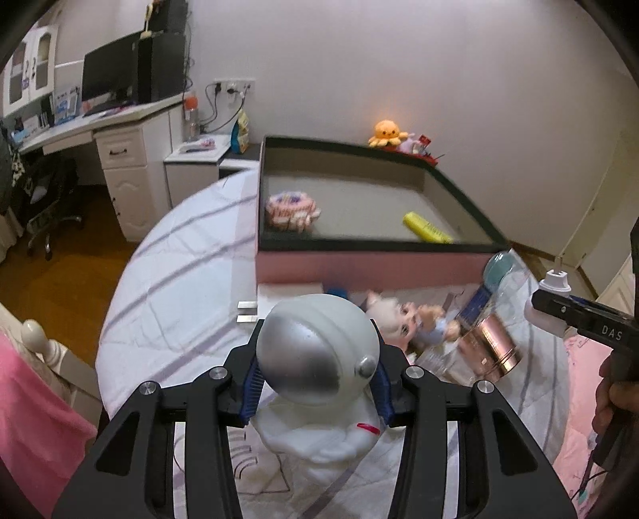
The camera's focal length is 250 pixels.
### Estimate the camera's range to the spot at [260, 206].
0.189 m

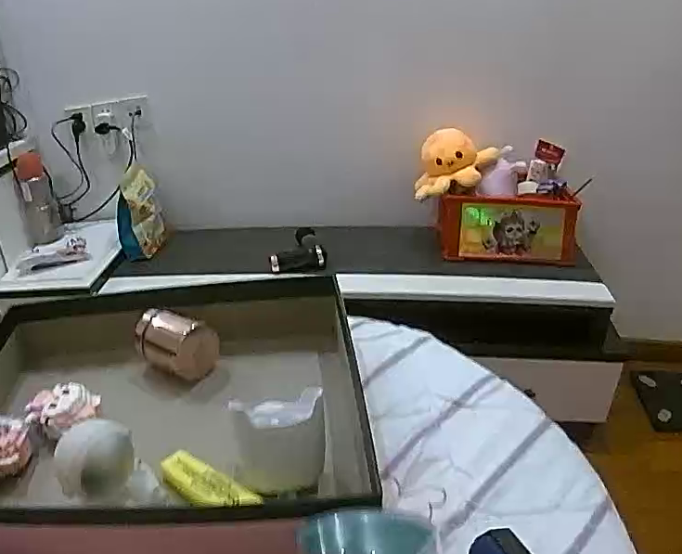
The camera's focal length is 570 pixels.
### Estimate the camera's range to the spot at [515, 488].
0.323 m

